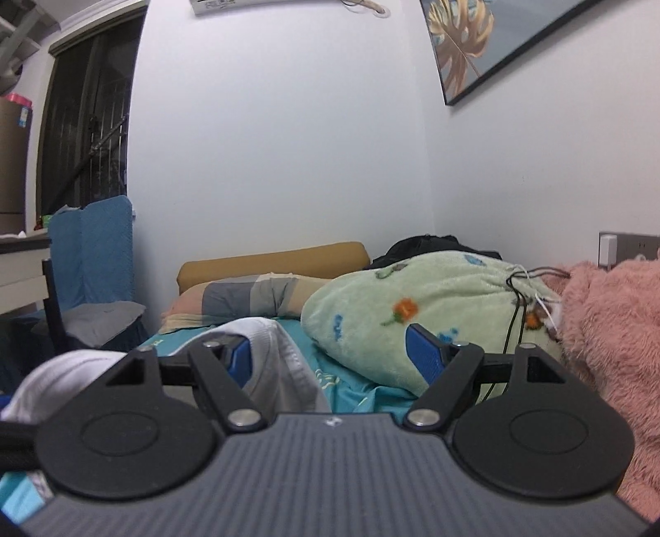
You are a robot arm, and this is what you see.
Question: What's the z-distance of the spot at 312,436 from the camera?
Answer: approximately 5.1 cm

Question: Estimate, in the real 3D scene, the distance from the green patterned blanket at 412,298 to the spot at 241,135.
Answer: approximately 123.2 cm

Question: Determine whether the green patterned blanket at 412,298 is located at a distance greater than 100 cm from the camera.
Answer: nope

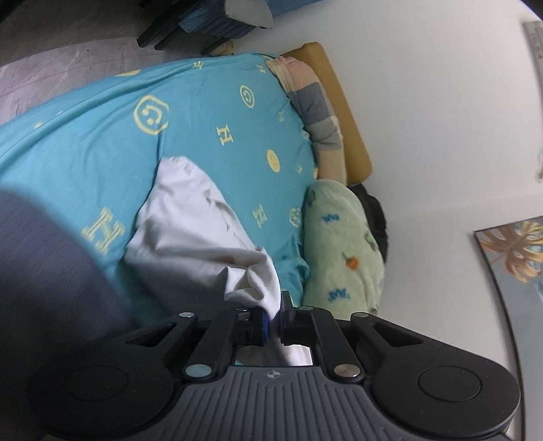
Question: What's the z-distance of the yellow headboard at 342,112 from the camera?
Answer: approximately 121.9 cm

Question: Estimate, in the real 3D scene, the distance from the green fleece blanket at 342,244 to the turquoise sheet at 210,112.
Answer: approximately 51.7 cm

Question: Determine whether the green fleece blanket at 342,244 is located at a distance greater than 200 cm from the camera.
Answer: nope

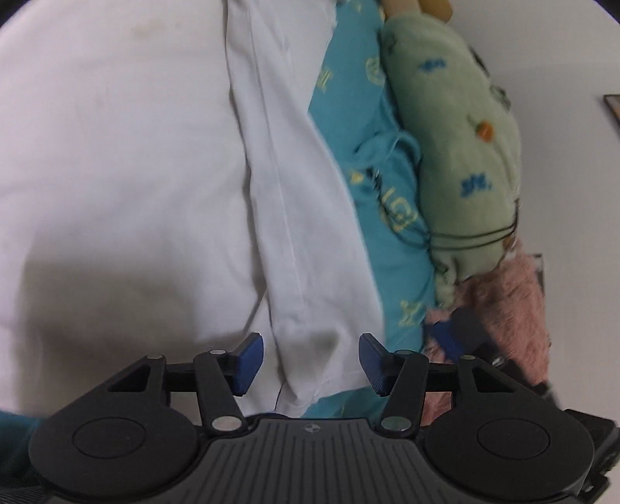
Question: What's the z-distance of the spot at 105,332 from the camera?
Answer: approximately 11.7 cm

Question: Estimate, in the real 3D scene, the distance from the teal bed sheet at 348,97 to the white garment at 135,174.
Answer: approximately 31.8 cm

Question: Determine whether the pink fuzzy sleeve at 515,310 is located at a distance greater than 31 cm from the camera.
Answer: yep

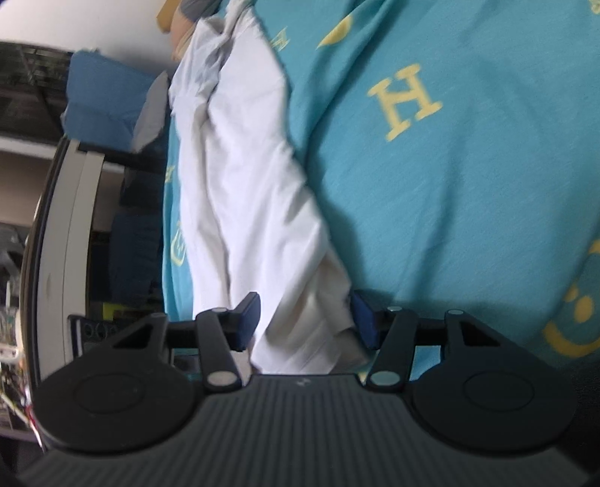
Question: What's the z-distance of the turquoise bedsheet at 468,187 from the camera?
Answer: approximately 12.9 cm

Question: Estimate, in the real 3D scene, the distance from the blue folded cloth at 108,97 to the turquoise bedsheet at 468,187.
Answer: approximately 154.8 cm

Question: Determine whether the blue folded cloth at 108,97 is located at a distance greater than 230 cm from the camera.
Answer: nope

